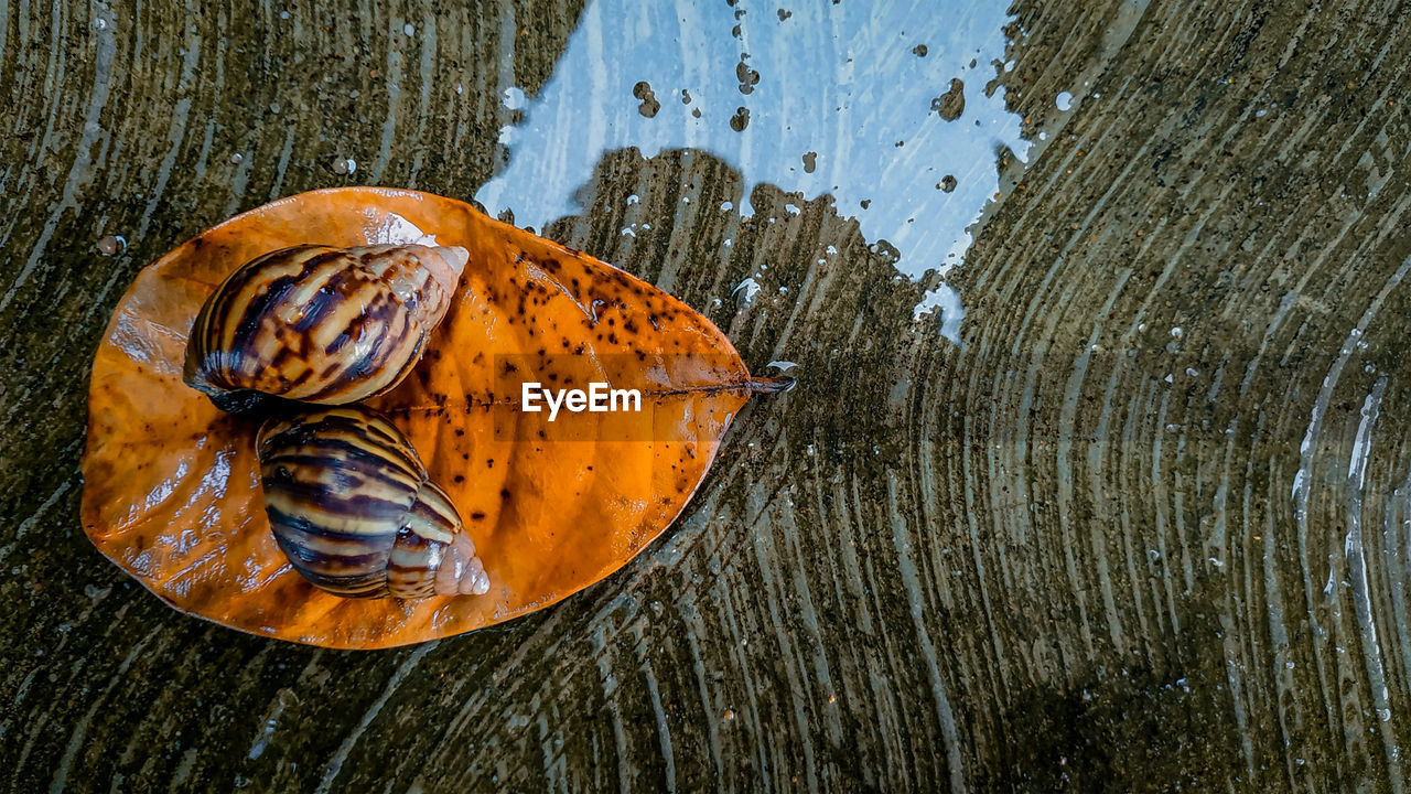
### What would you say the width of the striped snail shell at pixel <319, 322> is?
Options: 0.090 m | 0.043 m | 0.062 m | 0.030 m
0.030 m

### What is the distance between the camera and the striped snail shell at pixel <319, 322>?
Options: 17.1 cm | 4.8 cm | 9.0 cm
17.1 cm

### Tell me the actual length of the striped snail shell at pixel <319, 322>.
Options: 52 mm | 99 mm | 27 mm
52 mm

